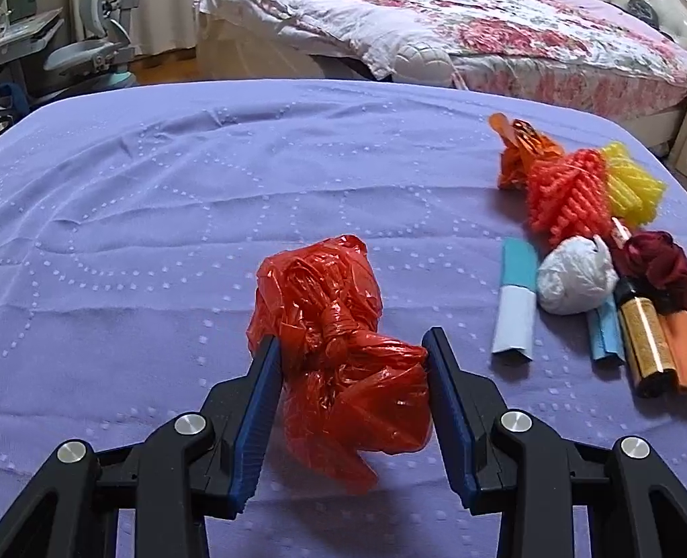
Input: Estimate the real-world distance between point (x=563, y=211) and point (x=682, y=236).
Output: Approx. 15.4 cm.
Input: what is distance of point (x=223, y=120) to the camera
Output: Approx. 34.0 cm.
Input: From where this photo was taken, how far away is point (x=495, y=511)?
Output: Approx. 6.7 cm.
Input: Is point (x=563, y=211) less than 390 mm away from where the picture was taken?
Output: Yes.
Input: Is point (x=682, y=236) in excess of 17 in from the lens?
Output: No.
